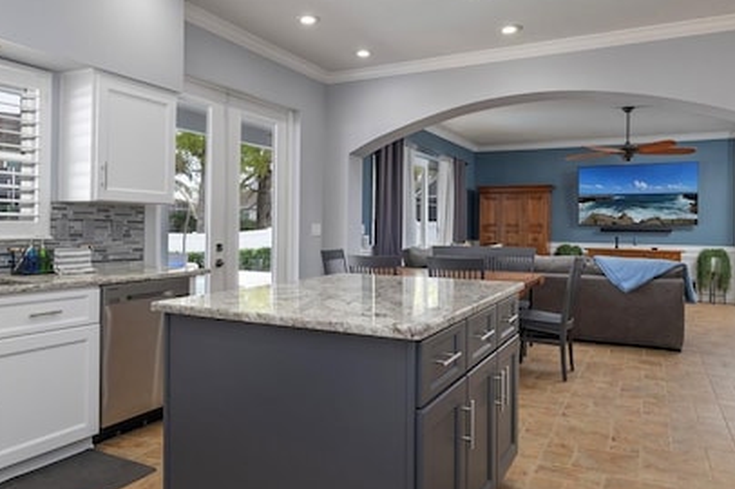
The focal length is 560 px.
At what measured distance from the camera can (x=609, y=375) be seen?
4476mm

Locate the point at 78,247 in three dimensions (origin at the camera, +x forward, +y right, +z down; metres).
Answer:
(3.31, -1.72, 0.01)

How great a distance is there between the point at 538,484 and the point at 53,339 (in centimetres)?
239

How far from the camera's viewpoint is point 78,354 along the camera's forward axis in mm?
2810

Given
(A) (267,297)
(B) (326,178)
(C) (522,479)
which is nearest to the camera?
(A) (267,297)

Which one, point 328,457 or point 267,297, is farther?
point 267,297

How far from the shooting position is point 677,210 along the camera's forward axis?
9.25m

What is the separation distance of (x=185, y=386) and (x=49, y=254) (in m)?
1.70

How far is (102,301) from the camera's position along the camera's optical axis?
2907 millimetres

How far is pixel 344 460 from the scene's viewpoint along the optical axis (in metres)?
1.68

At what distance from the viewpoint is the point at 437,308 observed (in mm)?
1864

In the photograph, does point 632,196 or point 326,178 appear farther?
point 632,196

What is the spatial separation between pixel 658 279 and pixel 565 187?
5343mm

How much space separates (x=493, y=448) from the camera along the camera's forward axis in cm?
223

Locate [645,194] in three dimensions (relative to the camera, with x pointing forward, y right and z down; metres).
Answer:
(9.52, 4.72, -0.85)

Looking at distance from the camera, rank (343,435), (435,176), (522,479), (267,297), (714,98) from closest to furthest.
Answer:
(343,435) → (267,297) → (522,479) → (714,98) → (435,176)

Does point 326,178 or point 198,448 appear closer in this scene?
point 198,448

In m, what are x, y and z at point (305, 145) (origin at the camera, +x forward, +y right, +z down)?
(5.44, -0.61, -0.97)

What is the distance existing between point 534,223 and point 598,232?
110cm

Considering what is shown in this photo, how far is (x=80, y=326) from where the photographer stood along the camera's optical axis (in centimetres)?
281

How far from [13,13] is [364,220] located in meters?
4.74

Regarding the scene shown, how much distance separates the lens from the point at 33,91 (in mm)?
3088

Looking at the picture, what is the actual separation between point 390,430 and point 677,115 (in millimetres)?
7959
